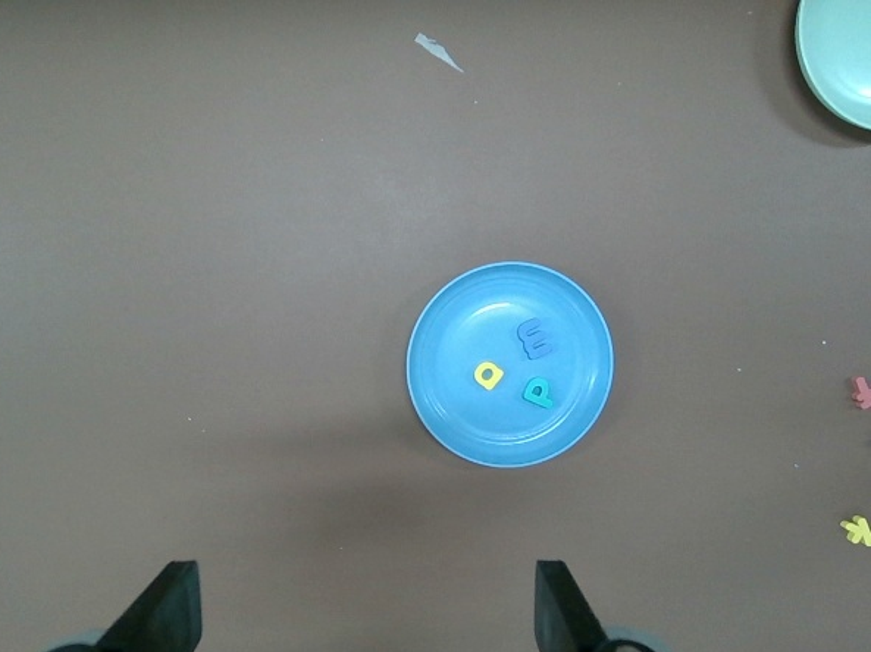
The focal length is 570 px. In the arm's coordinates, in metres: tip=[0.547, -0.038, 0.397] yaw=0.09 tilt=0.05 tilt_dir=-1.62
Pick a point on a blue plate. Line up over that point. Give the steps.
Blue plate: pixel (510, 351)
Spot straight below the gripper: (398, 365)
Offset right in the picture ≈ 0.110 m
Offset up in the picture ≈ 0.013 m
Picture right, in the arm's axes = (cos(yaw), sin(yaw)) = (cos(0.09), sin(0.09)) = (0.996, 0.090)
Picture up, in the arm's axes = (-sin(yaw), cos(yaw)) = (-0.090, 0.996)
Move = offset right × picture right + offset up × picture up = 0.110 × (0.996, 0.090) + 0.013 × (-0.090, 0.996) = (0.108, 0.023) m
Goal = tip + move = (0.547, -0.038) + (0.108, 0.023) = (0.655, -0.015) m
Length of the move = √(0.108² + 0.023²) = 0.110 m
Already lined up (within 0.02 m)? 0.110 ≥ 0.02, so no
